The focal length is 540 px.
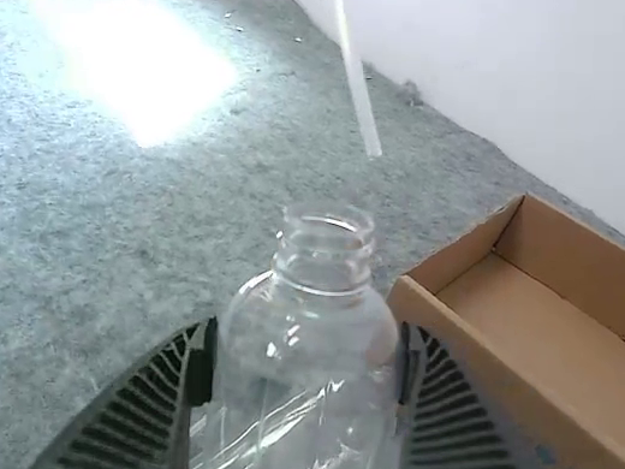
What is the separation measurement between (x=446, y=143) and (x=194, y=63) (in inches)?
10.06

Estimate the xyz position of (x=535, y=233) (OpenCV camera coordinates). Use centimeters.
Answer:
(14.8, 0.0, 36.5)

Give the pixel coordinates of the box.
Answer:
[465, 344]

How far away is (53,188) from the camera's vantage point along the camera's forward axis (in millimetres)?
327

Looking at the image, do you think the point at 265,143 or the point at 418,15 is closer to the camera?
the point at 265,143

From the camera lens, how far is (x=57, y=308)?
10.11 inches

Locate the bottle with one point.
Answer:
[311, 352]

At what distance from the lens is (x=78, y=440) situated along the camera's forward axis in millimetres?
86

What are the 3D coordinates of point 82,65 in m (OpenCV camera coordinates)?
(-0.195, -0.143, 0.453)

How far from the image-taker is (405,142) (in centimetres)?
50.9

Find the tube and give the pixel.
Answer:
(351, 69)

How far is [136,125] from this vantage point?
0.403 meters

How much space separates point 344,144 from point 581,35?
228 millimetres

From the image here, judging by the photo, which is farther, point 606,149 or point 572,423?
point 606,149

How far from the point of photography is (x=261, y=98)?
1.610 ft

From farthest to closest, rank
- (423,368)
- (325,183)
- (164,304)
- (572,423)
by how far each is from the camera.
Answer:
(325,183) → (164,304) → (572,423) → (423,368)

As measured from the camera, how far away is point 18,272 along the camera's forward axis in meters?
0.268

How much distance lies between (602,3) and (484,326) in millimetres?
312

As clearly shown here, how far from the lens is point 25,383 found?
0.734 feet

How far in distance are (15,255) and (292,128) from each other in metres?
0.254
